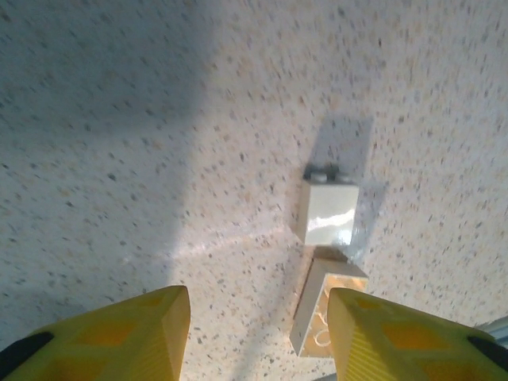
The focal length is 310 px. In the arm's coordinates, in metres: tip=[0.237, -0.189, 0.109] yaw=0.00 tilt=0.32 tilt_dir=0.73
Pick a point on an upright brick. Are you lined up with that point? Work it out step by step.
Upright brick: at (329, 215)
Going straight down, the gripper lands at: (220, 205)
Gap right in the image ≈ 0.064 m
Gap up in the image ≈ -0.006 m
Image right, in the arm's axes = (cos(yaw), sin(yaw)) = (cos(0.00), sin(0.00)) = (1.000, 0.000)
Image up, in the arm's axes = (-sin(yaw), cos(yaw)) = (0.000, 1.000)
Move = gap right · image right + gap up · image up = 0.064 · (1.000, 0.000) + (-0.006) · (0.000, 1.000) = (0.064, -0.006) m
Target = tip + move = (0.237, -0.189) + (0.064, -0.006) = (0.301, -0.195) m
Length of the move = √(0.064² + (-0.006)²) = 0.064 m
Lined up (within 0.02 m)? 0.064 ≥ 0.02, so no
